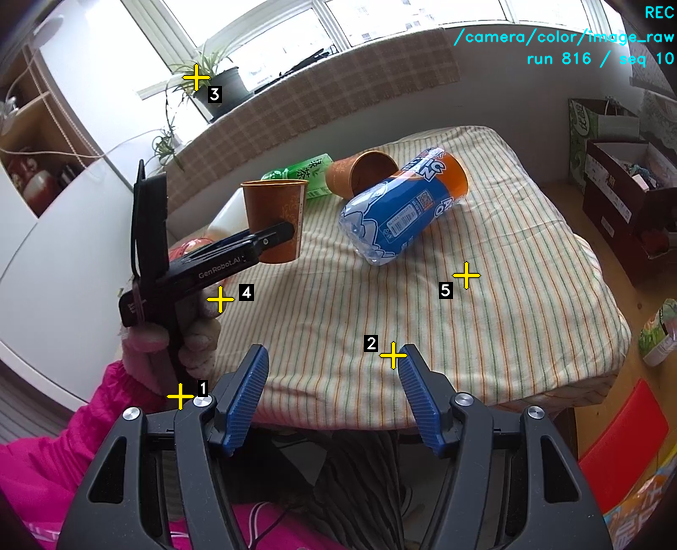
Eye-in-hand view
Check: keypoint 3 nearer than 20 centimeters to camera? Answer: No.
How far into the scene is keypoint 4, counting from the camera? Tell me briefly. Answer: It's about 21.1 centimeters away.
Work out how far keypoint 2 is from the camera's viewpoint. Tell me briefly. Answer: About 18.6 centimeters from the camera.
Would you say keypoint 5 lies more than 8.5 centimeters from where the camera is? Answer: Yes.
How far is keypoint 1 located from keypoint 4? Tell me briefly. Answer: Around 10.5 centimeters.
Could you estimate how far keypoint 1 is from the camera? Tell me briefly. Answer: That's 19.8 centimeters.
